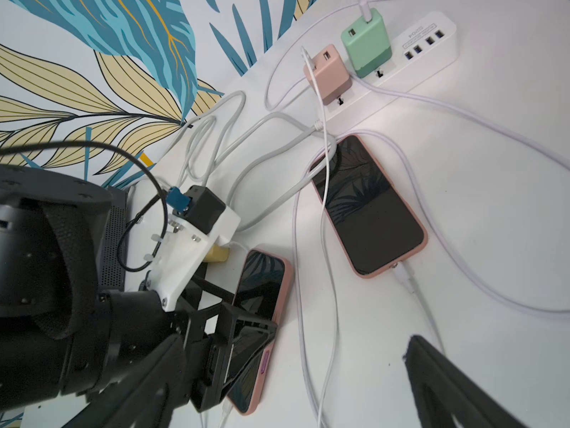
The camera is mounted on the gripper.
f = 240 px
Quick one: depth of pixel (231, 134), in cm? 46.5
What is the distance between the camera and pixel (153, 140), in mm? 598
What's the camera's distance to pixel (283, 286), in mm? 257
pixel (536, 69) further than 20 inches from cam no
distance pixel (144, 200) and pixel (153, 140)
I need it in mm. 140
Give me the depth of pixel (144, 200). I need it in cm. 58.9
